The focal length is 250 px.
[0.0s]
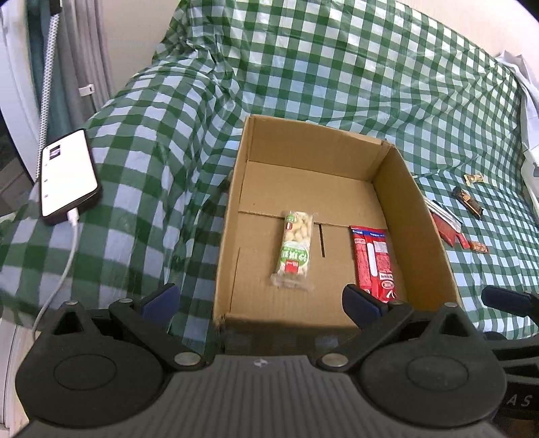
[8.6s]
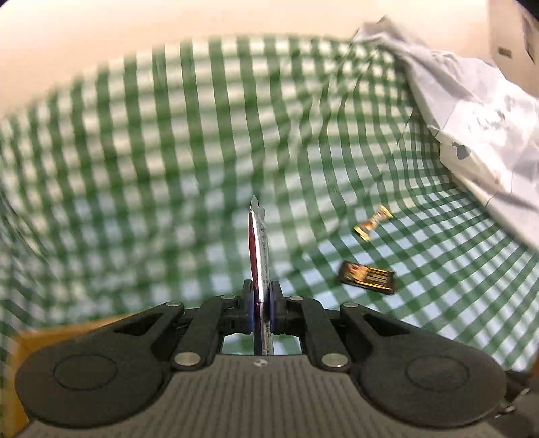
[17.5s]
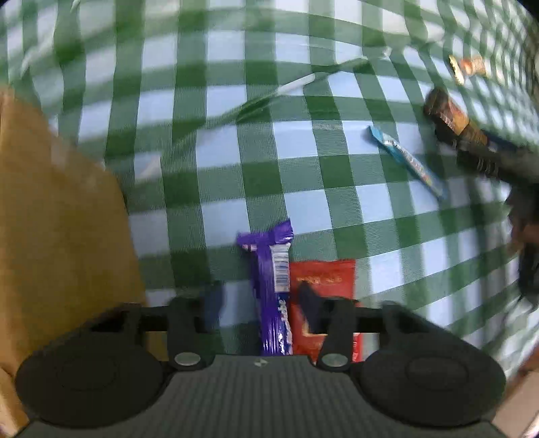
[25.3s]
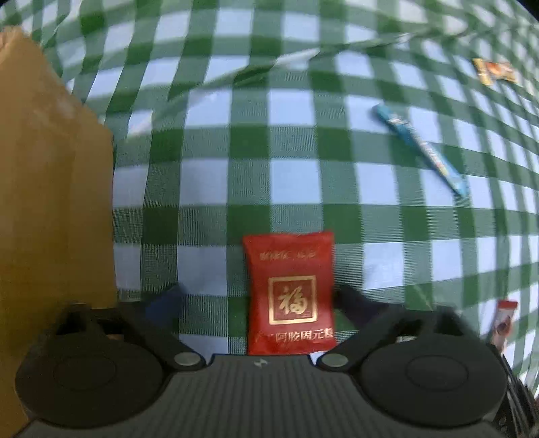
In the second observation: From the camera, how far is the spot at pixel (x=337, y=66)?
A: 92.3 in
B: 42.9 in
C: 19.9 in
C
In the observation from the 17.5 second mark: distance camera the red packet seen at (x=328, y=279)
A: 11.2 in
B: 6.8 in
B
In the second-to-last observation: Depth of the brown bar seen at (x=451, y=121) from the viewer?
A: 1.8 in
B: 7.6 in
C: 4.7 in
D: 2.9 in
B
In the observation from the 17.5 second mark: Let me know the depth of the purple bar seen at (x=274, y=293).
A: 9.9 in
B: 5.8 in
B
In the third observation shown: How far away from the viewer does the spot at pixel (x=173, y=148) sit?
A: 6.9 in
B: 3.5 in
A
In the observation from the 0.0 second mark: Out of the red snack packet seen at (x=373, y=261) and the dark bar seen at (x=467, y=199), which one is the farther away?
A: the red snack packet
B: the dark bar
B
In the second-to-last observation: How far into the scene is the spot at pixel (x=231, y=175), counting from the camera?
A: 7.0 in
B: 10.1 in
A
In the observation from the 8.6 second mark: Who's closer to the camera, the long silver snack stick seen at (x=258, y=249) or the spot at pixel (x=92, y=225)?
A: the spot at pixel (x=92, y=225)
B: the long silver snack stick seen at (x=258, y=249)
B
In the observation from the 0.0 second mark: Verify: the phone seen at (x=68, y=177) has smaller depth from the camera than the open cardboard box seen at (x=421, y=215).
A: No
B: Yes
B
